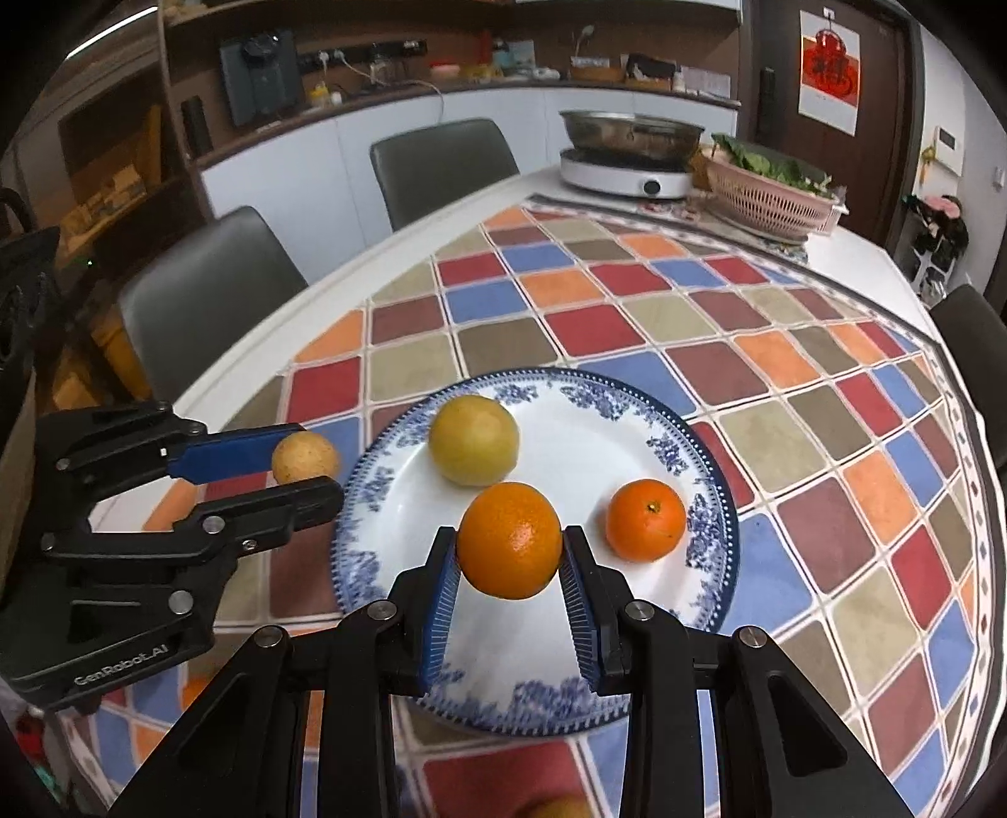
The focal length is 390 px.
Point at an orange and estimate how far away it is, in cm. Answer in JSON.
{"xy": [508, 540], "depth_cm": 10.4}
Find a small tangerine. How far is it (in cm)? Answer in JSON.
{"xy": [647, 520], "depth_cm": 16.5}
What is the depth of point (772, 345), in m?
0.29
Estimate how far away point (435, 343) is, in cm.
31.2
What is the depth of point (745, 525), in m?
0.19
